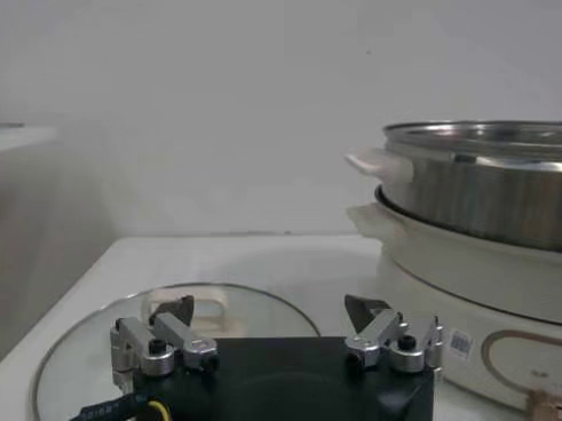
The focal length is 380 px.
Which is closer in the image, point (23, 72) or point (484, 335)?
point (484, 335)

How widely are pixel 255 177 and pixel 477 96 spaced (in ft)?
1.348

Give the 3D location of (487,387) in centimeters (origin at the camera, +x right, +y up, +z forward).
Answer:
(16.7, -14.4, 31.7)

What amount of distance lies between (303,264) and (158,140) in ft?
1.094

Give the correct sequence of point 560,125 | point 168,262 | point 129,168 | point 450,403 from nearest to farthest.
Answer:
point 450,403
point 560,125
point 168,262
point 129,168

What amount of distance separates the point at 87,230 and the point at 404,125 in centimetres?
58.2

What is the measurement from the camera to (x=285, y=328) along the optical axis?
417mm

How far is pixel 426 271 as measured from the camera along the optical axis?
341 mm

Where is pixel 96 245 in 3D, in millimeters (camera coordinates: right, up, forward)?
(-358, -68, 700)

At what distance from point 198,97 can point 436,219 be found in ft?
1.513

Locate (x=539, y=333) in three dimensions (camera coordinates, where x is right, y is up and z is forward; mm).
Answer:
(190, -91, 291)

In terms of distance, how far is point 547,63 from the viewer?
2.204 ft

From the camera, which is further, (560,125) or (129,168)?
(129,168)

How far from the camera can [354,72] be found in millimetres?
648

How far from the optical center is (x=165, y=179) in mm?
674

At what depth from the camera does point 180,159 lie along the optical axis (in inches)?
26.23

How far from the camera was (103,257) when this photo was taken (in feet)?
1.985

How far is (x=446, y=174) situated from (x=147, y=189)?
529mm

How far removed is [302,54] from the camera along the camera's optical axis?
0.632 meters

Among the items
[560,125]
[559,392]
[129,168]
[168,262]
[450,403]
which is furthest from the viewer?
[129,168]

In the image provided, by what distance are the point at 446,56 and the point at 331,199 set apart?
0.307m

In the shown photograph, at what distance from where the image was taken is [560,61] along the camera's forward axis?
0.672 m

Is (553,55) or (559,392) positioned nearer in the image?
(559,392)
